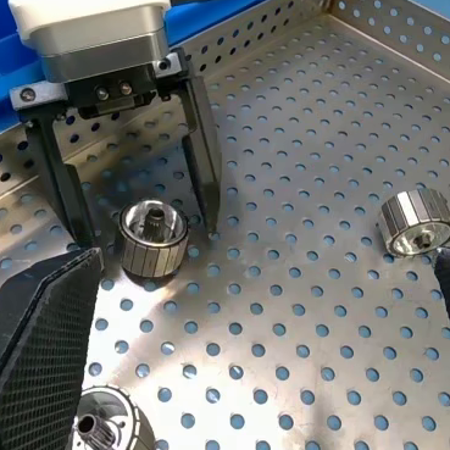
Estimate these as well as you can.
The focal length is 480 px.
The real-world width of the metal roller at (416, 222) is close to 3.3cm.
The z-distance from the camera to the metal roller at (416, 222) is 23.2cm.
